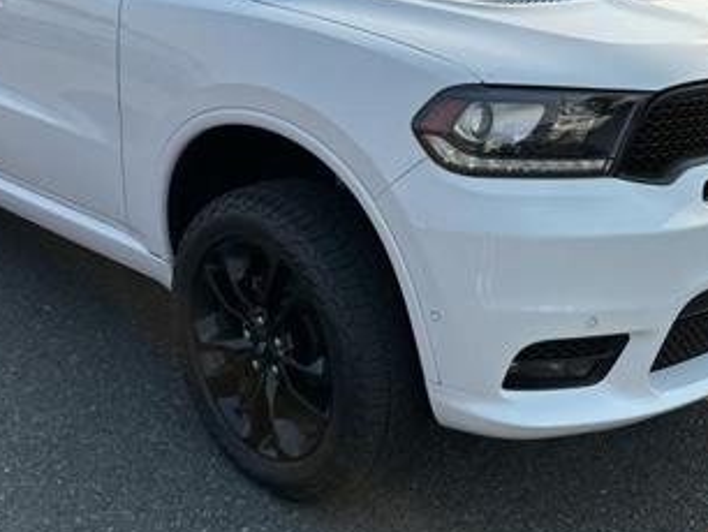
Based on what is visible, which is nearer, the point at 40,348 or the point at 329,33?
the point at 329,33

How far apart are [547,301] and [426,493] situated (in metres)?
0.88

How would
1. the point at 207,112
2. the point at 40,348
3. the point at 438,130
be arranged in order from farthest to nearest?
1. the point at 40,348
2. the point at 207,112
3. the point at 438,130

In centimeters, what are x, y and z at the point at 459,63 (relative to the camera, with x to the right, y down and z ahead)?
(23, -44, 231)

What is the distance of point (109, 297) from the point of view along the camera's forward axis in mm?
4186

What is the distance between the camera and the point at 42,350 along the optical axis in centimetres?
373

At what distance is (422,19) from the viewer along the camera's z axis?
8.16 feet

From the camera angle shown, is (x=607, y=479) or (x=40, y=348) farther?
(x=40, y=348)

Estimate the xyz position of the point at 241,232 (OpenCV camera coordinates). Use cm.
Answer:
(-28, -9, 273)

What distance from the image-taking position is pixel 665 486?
3.04 metres

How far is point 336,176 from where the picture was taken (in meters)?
2.57

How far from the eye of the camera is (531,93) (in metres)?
2.29

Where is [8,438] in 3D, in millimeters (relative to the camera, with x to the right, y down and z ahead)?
(-1009, 498, 3190)

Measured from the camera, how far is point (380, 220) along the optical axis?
7.94ft

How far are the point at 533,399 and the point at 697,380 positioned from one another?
44 cm

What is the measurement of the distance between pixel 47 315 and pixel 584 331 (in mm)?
2308

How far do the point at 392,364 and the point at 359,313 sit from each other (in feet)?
0.46

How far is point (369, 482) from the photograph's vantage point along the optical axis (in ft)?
8.93

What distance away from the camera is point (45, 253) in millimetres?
4597

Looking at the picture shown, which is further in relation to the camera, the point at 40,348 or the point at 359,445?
the point at 40,348

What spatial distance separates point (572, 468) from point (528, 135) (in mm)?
1202

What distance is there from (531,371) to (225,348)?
92 cm

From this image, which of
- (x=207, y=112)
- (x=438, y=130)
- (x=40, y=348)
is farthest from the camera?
(x=40, y=348)
